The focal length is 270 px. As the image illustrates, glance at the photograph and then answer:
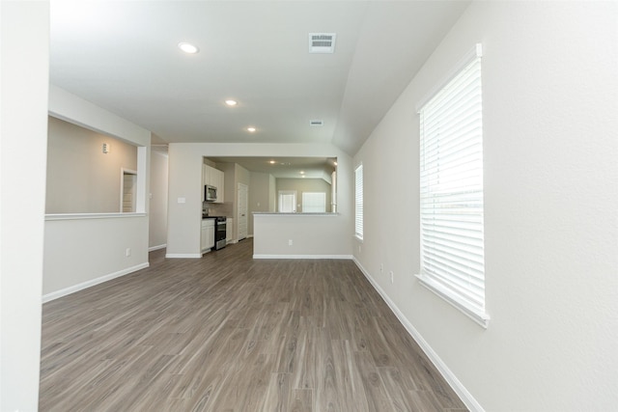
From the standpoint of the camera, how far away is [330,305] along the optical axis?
306 cm

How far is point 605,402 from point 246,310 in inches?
106

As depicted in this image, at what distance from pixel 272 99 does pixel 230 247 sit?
5159 mm

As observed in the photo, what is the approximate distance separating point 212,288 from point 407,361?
2676 millimetres

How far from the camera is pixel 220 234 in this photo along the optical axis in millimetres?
7387

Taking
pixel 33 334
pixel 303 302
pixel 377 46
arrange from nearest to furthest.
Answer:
1. pixel 33 334
2. pixel 377 46
3. pixel 303 302

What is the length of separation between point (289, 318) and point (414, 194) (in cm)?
168

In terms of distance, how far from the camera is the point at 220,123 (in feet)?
15.3

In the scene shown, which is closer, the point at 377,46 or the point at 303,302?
the point at 377,46

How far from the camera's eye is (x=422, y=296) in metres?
2.13

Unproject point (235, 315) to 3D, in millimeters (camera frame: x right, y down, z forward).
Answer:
(-757, 1118, 2781)

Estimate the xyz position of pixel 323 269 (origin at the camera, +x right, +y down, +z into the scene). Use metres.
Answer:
(0.27, 1.16, 4.92)

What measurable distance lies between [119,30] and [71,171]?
3.68 meters

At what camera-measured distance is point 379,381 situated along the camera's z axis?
1.69 meters

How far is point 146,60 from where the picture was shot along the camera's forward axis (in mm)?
2684

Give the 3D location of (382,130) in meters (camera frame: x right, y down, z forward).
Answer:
(0.91, -0.93, 3.34)

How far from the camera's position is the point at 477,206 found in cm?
146

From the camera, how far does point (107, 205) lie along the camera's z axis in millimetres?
5566

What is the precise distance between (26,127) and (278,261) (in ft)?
15.8

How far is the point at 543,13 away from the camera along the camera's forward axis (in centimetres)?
101

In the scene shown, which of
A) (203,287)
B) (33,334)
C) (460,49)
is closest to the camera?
(33,334)

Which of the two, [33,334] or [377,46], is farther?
[377,46]
